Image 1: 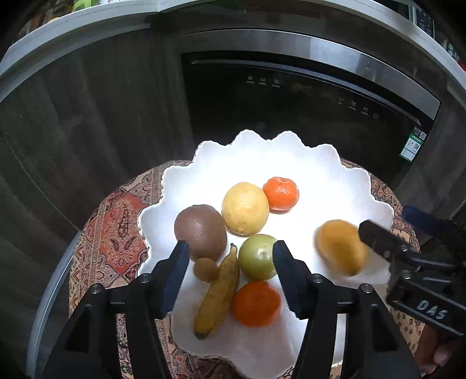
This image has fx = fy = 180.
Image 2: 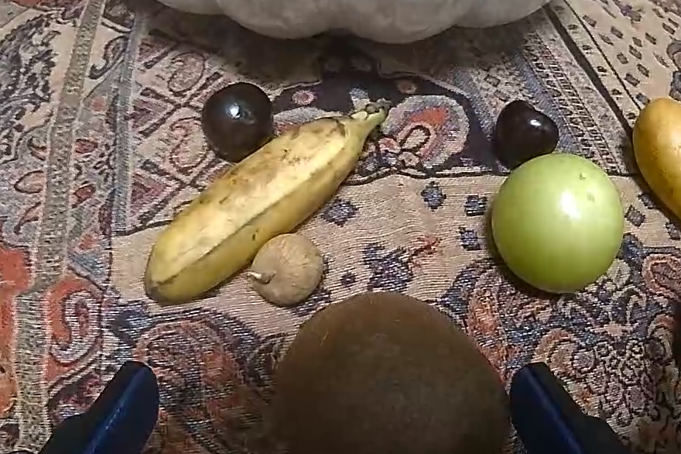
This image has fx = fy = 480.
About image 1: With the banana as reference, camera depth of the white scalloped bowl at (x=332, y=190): farther.
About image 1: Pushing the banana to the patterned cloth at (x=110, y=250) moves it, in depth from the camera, farther
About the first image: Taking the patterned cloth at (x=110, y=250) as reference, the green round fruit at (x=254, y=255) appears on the right side in the photo.
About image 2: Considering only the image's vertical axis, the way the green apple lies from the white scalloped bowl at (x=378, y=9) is down.
